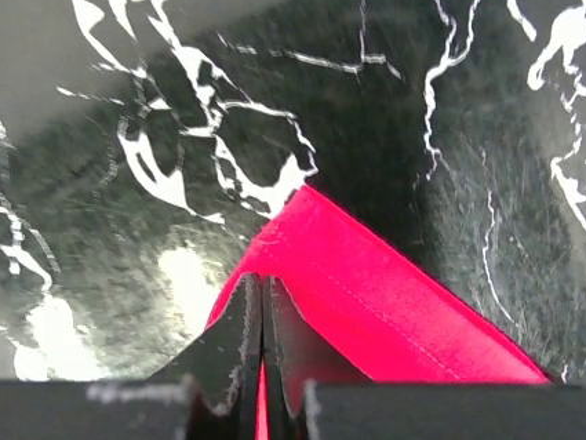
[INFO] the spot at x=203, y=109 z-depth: 0.152 metres.
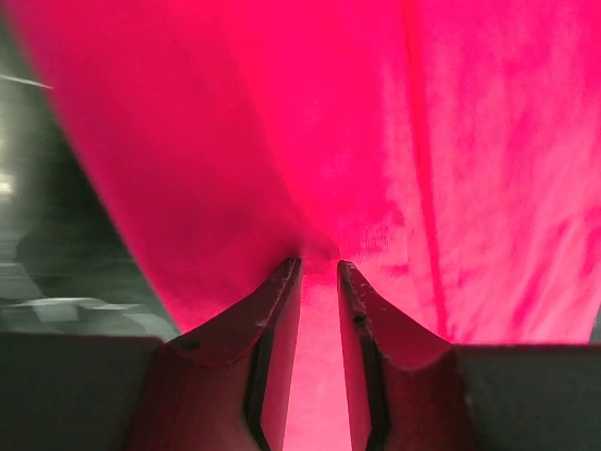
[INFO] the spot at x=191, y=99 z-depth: 0.112 metres.
